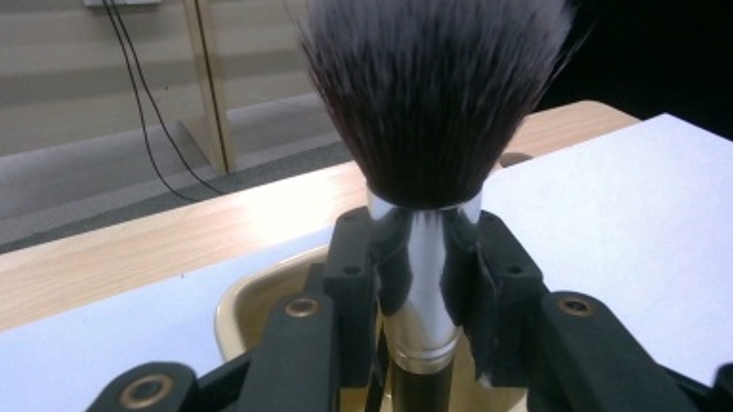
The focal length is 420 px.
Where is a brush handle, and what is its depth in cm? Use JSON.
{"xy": [418, 390], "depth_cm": 10.5}
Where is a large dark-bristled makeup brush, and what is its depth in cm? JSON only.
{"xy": [434, 58], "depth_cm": 6.2}
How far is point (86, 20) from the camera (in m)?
0.988
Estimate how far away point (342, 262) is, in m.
0.082
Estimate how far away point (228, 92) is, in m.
1.321
